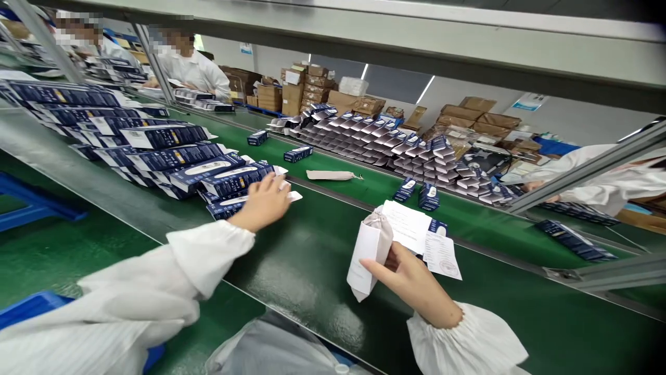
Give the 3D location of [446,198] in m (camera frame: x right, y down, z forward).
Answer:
(0.508, 0.058, 0.711)

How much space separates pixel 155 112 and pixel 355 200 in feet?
3.963

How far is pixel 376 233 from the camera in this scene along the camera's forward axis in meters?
0.234

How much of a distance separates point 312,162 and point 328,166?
0.078 metres

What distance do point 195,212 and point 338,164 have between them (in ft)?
1.853

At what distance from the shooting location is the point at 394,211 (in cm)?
38.6

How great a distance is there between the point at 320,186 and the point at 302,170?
0.441 ft

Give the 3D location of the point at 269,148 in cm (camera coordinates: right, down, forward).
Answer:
(-29.1, -25.7, 79.5)

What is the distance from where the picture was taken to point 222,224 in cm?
24.8

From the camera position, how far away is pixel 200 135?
0.465 m

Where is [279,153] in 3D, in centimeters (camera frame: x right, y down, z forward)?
(-22.8, -21.5, 76.0)

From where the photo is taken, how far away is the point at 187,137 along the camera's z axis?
0.420 meters

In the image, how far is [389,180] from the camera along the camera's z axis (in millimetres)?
707

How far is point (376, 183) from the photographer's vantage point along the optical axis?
0.672 metres

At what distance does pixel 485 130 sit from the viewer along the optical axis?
2.897m

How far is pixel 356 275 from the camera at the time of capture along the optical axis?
261 millimetres
